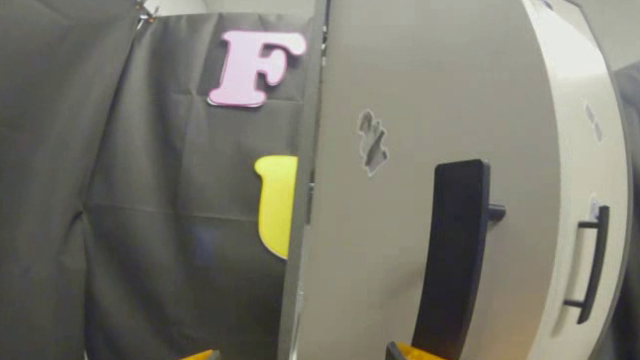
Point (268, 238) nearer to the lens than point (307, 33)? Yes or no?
Yes
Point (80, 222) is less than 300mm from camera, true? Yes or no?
No
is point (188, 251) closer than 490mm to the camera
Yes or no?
No
